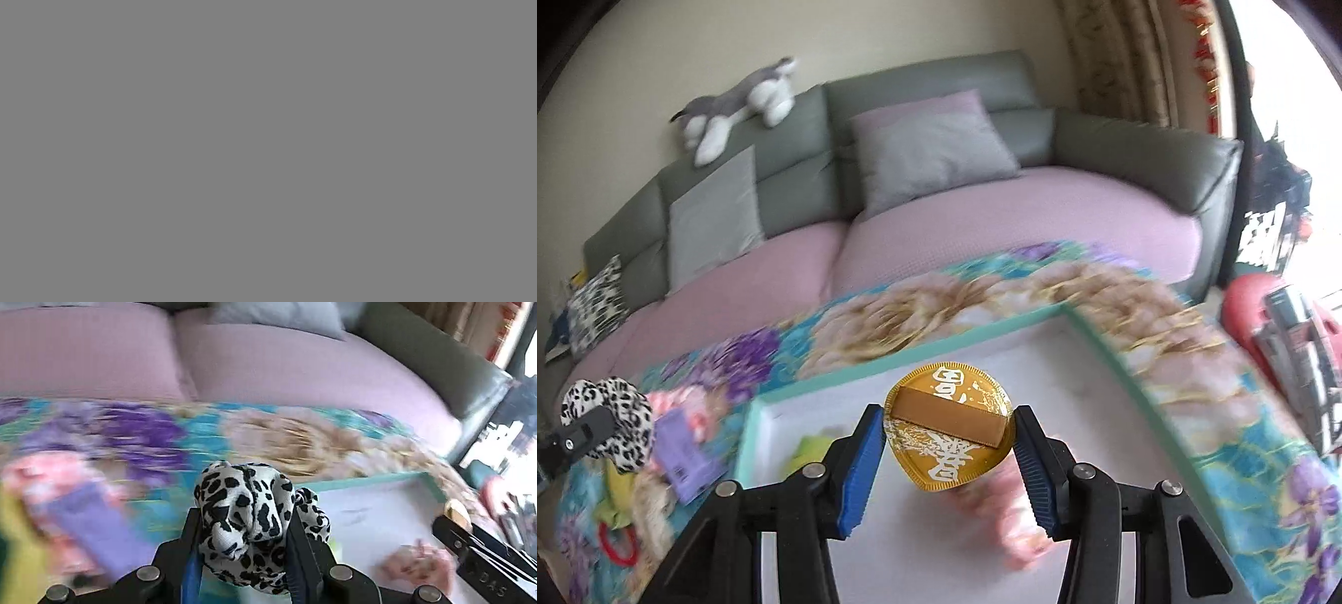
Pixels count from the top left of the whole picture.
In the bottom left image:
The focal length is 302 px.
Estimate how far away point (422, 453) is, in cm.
45.2
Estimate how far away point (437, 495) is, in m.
0.34
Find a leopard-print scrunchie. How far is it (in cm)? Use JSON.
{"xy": [251, 524], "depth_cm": 10.0}
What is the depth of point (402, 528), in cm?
30.6
